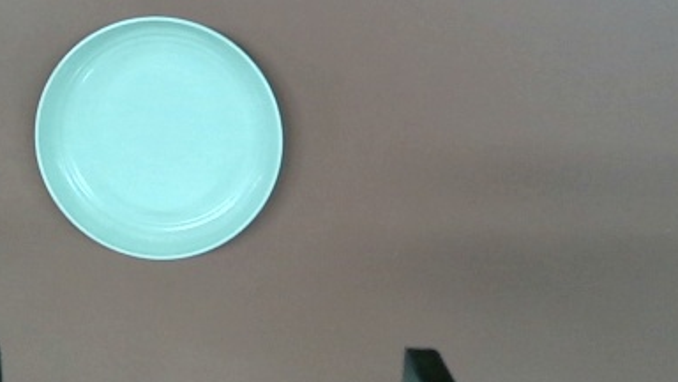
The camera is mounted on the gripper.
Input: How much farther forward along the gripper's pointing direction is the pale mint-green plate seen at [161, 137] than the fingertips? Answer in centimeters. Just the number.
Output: 40.5
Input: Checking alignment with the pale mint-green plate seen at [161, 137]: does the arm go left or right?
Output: left
